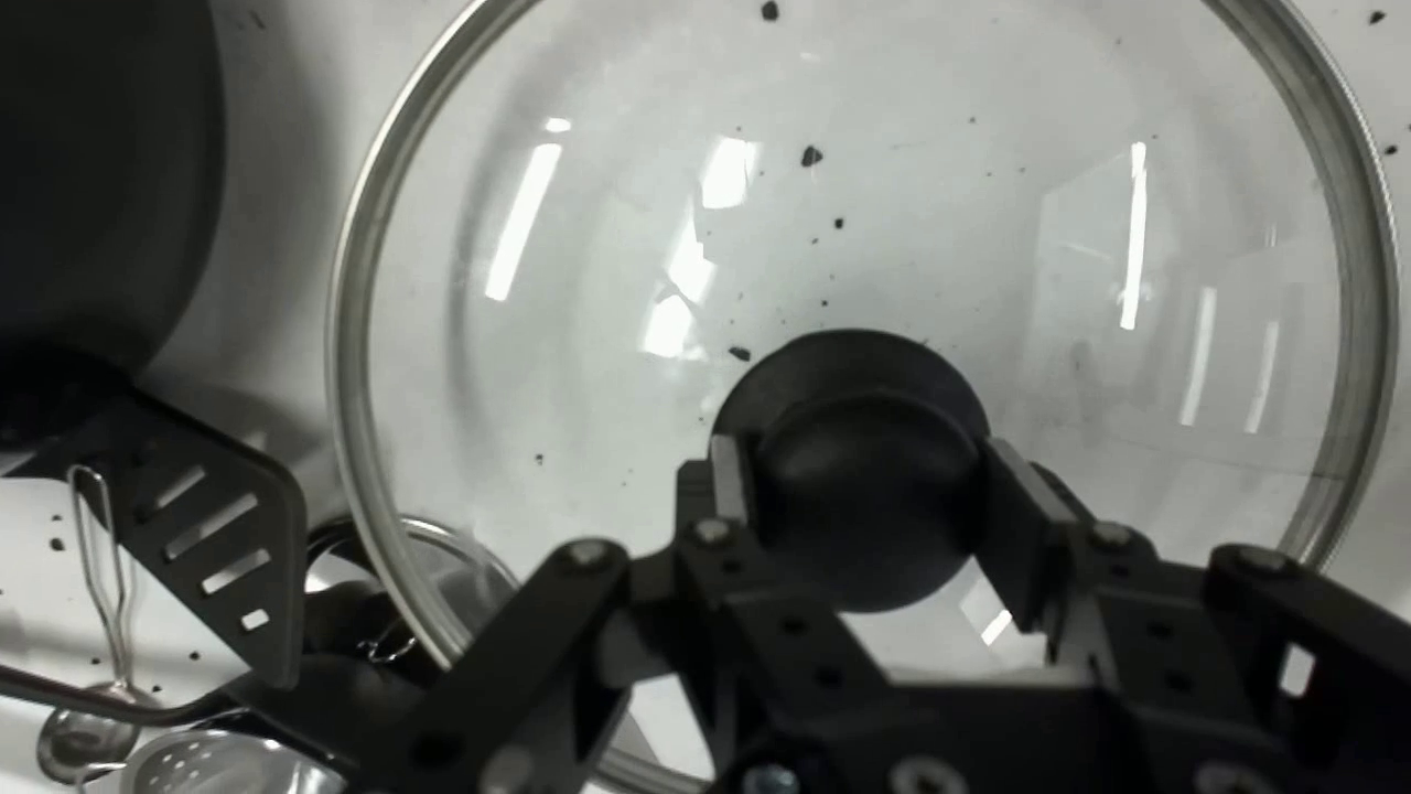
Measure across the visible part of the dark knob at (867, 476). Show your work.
Real span ≈ 5.9 cm
Endpoints: (816, 332), (913, 603)
Apparent span = √((913 - 816)² + (603 - 332)²) = 288 px
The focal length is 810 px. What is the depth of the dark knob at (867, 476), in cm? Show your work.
Depth = focal length × real span / apparent span = 810 × 5.9 / 288 = 16.6 cm
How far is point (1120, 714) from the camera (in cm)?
8.7
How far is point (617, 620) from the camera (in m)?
0.11
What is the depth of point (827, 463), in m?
0.15
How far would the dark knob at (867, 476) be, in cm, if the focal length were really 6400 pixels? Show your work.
Depth = focal length × real span / apparent span = 6400 × 5.9 / 288 = 131.1 cm
